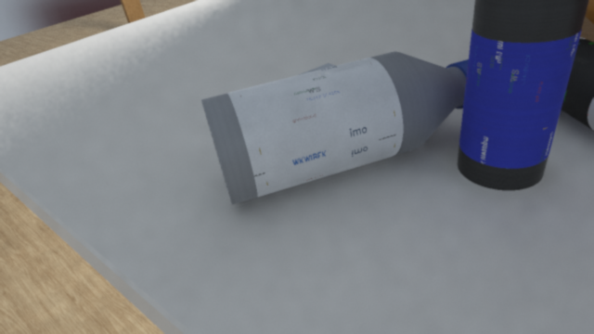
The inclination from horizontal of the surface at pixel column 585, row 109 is 84 degrees.
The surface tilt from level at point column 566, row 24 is 90 degrees.
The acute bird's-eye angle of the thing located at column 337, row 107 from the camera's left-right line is 18 degrees.
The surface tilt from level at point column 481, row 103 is 90 degrees.
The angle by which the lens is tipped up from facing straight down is 56 degrees.
